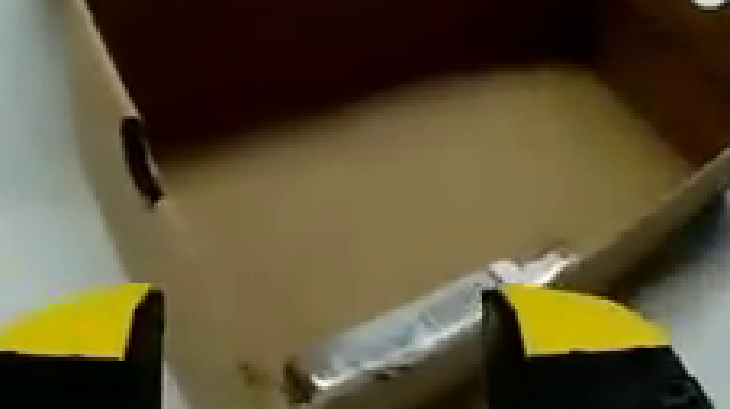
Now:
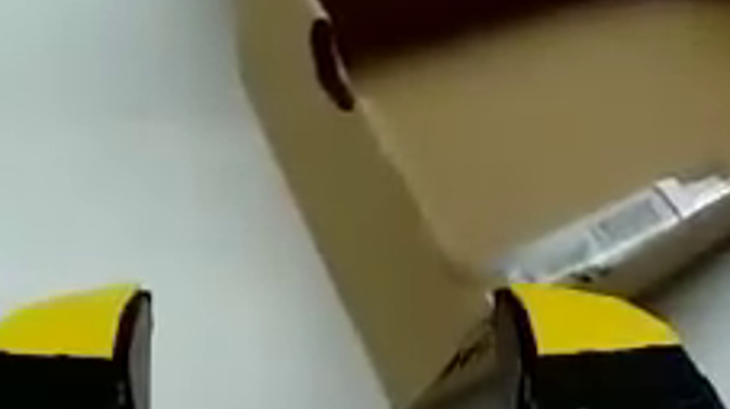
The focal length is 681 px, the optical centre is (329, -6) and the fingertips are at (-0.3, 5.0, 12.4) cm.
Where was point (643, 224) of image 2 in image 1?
[472, 306]
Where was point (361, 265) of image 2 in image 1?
[183, 351]
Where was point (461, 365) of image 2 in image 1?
out of view
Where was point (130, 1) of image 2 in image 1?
out of view
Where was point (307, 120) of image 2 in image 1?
[126, 210]
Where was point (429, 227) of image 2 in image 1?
[223, 320]
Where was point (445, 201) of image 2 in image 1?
[250, 300]
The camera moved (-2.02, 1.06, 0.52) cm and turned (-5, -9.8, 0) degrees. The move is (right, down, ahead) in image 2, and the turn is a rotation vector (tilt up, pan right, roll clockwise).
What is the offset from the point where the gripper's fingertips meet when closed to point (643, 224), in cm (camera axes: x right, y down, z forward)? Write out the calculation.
Match in image 1: (472, 306)
Lens distortion: too large to triangulate
Depth: about 20.2 cm
Right of the camera: about 10.6 cm
Down from the camera: about 7.7 cm
Offset = (right, down, depth) - fingertips = (10.6, 7.7, 20.2) - (-0.3, 5.0, 12.4) = (10.9, 2.7, 7.8) cm
If I closed now, would that point be between the fingertips? no
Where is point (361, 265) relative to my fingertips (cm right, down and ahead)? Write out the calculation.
Match in image 1: (183, 351)
Lens distortion: too large to triangulate
Depth: about 18.3 cm
Right of the camera: about 0.9 cm
Down from the camera: about 7.7 cm
Offset = (right, down, depth) - fingertips = (0.9, 7.7, 18.3) - (-0.3, 5.0, 12.4) = (1.2, 2.7, 5.9) cm
If I closed now, would that point be between the fingertips? no
